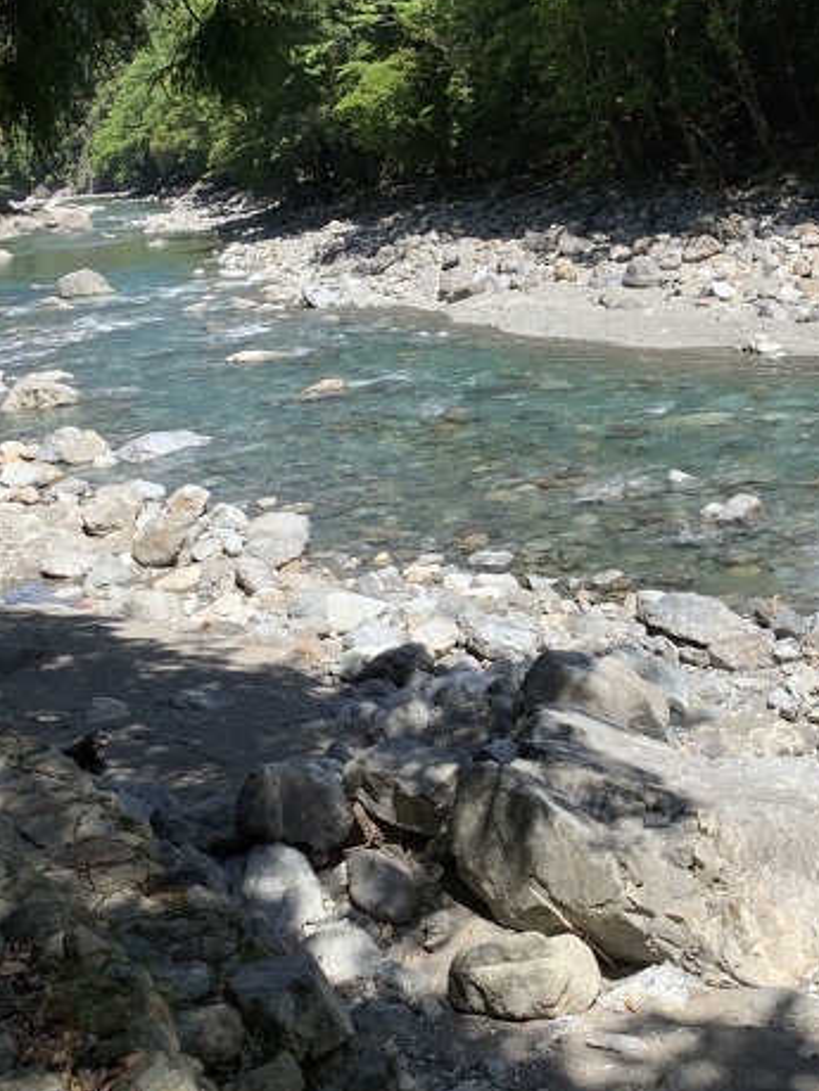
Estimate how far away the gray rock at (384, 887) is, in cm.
477.7
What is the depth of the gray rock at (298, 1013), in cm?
300.8
